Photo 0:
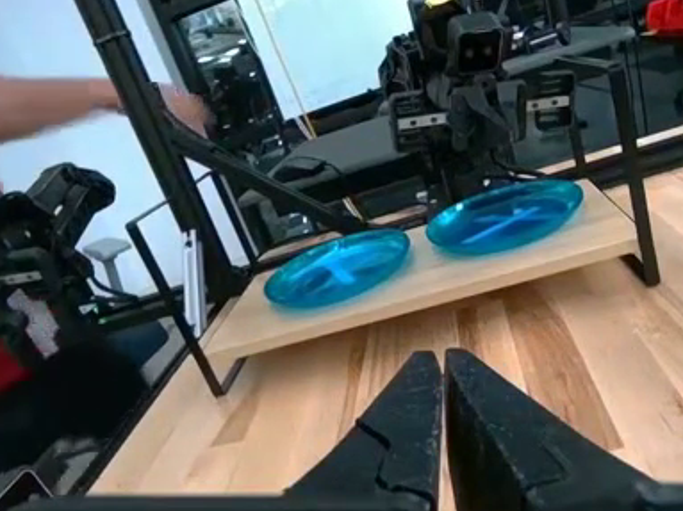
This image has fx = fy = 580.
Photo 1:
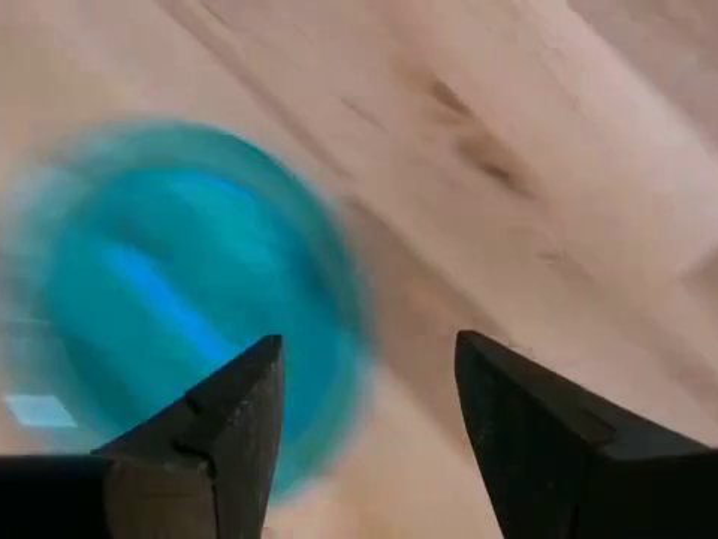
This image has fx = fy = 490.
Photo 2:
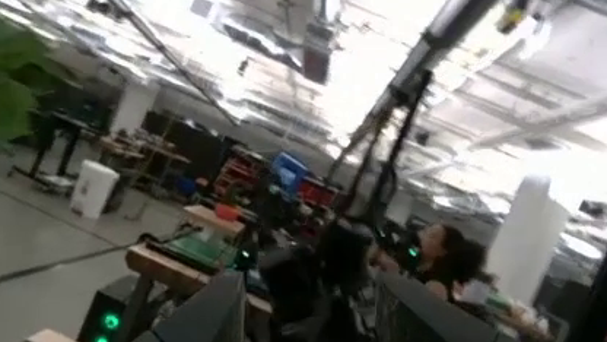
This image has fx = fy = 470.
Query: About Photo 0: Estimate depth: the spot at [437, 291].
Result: 48.8 cm
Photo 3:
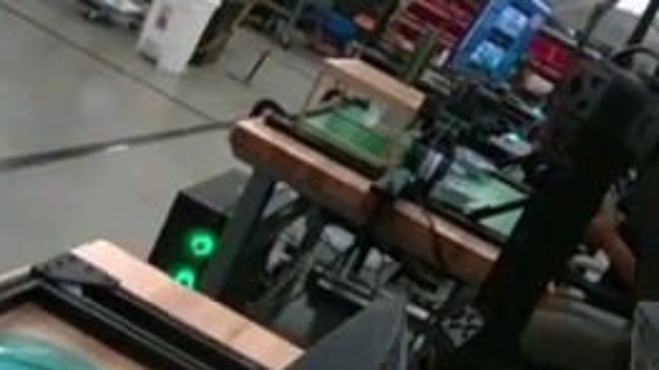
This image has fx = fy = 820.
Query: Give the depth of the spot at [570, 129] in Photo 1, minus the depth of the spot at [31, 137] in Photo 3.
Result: -373.4 cm
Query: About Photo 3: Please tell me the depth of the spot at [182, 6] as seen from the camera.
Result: 582.7 cm
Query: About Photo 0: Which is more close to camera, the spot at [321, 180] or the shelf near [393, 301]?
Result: the shelf near [393, 301]
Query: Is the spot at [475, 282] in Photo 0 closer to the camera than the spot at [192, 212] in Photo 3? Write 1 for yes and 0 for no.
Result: 1
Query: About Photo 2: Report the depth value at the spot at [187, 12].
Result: 560.7 cm
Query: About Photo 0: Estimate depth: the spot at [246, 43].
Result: 327.5 cm
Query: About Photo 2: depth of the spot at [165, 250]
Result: 194.0 cm
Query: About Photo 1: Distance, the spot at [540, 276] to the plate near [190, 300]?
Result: 13.1 cm
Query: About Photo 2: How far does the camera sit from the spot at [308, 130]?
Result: 573.5 cm
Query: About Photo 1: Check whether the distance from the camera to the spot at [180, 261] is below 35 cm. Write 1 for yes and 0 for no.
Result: 1
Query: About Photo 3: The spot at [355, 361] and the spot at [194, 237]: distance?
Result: 246.2 cm
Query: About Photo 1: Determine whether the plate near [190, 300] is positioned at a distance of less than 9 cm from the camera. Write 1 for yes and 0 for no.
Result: 0
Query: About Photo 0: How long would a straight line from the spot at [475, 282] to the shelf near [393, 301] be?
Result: 7.3 cm
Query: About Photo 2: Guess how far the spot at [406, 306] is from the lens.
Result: 8.5 cm
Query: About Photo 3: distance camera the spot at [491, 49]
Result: 342.2 cm
